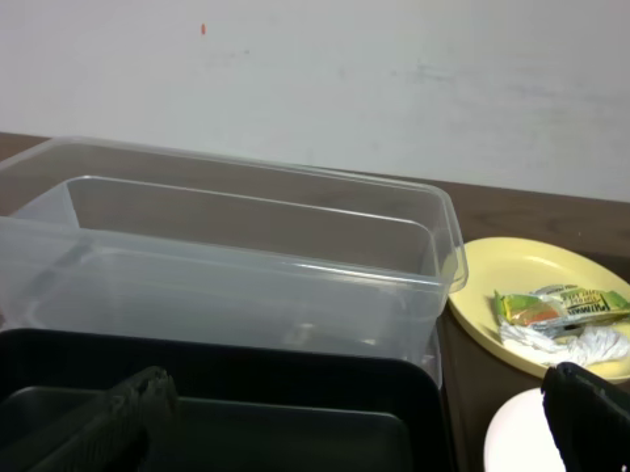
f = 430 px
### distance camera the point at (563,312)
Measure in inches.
approx. 13.3in

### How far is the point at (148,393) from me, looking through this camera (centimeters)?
approx. 8.9cm

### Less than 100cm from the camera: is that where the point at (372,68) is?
yes

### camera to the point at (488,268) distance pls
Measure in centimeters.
approx. 40.4cm

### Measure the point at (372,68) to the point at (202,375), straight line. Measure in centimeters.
approx. 42.8cm

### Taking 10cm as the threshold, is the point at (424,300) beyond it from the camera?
yes

